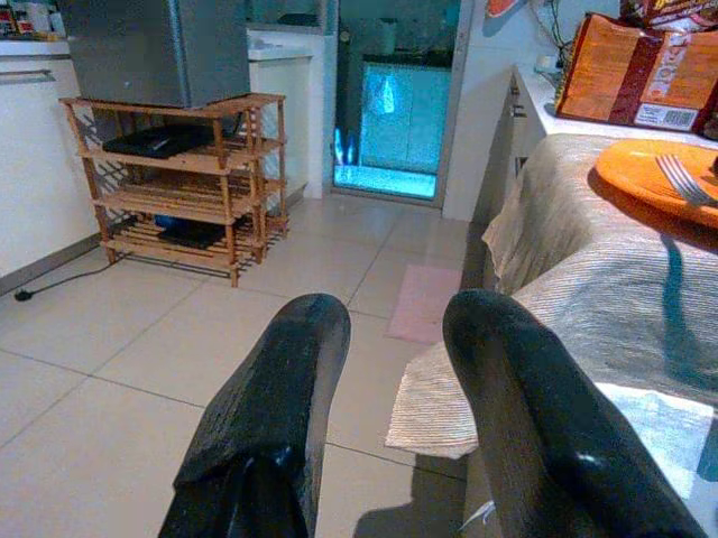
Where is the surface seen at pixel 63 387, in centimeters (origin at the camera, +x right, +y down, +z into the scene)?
(-71.0, 28.0, 107.5)

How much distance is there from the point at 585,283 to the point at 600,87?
47.4 centimetres

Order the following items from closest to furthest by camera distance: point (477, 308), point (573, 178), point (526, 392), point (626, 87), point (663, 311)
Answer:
point (526, 392)
point (477, 308)
point (663, 311)
point (573, 178)
point (626, 87)

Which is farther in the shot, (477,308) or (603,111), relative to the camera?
(603,111)

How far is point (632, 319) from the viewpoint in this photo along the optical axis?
26.1 cm

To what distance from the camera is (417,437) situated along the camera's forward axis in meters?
0.269

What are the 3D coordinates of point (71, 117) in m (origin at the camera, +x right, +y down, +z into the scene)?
(-0.857, -0.446, 1.331)

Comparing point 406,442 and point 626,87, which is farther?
point 626,87

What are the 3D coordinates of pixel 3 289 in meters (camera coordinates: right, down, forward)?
(-1.070, 0.062, 1.351)

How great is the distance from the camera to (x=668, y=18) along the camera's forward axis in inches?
22.08

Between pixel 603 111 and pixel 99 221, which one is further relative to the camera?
pixel 99 221

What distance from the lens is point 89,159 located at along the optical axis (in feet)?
4.664

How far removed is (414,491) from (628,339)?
758 mm

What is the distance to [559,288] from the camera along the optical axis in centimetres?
25.8

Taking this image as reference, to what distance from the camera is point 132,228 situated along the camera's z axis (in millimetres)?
1635

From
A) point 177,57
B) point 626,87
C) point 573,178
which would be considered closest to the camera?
point 573,178

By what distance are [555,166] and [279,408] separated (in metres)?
0.435

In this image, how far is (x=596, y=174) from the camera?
380 millimetres

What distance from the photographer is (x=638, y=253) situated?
247 mm

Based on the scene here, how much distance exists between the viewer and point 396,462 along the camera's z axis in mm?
960

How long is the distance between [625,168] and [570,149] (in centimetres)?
11.2

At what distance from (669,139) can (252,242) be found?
1277 mm

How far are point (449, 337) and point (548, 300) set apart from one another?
0.176 m
